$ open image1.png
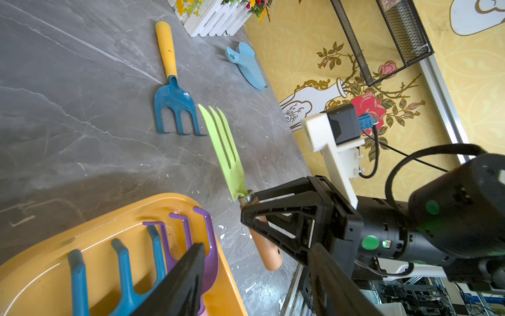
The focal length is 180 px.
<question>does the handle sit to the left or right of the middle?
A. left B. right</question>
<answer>A</answer>
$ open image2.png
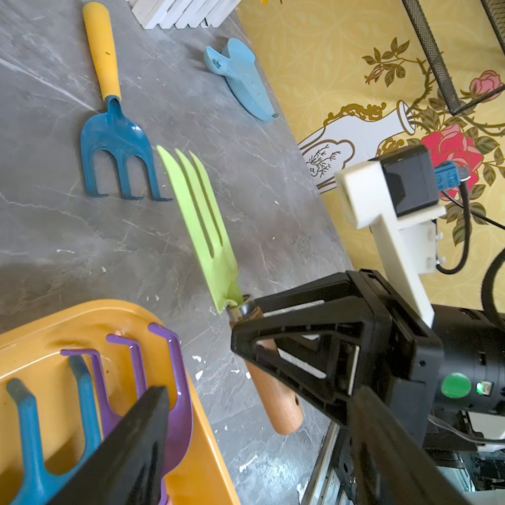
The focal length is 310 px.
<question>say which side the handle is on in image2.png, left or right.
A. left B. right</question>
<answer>A</answer>
